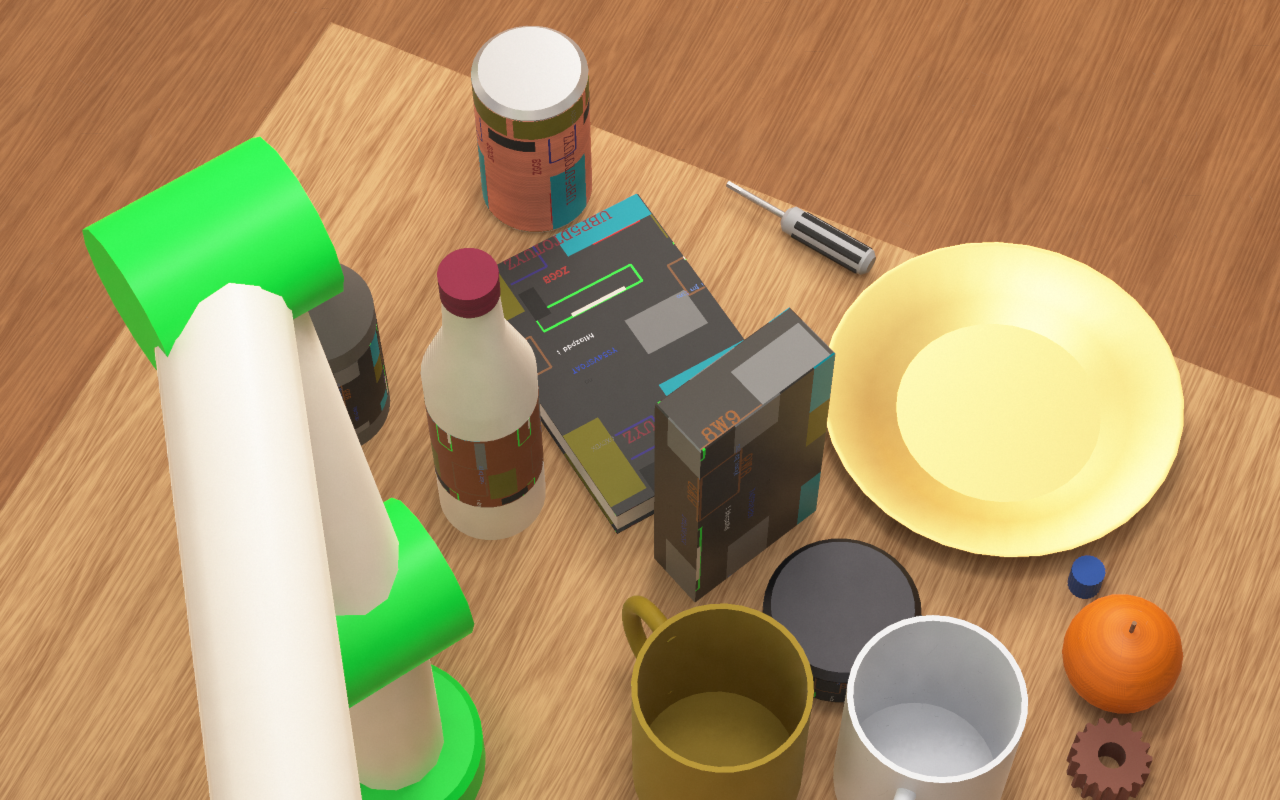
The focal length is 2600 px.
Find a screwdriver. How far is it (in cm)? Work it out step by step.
Position in the image: (818, 235)
Endpoints: (727, 183), (872, 265)
Size in pixels = √((872 - 727)² + (265 - 183)²) = 167 px
Physical size ≈ 10.3 cm
Depth = focal length · physical size / size in pixels = 2600 · 10.3 / 167 = 160.4 cm
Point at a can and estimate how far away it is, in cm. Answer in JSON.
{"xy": [838, 604], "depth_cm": 139.3}
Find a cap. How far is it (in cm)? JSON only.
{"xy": [1086, 577], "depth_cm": 142.0}
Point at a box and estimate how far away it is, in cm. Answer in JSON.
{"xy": [740, 453], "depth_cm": 131.6}
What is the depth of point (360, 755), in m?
1.304
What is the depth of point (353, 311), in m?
1.390
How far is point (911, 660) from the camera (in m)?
1.348
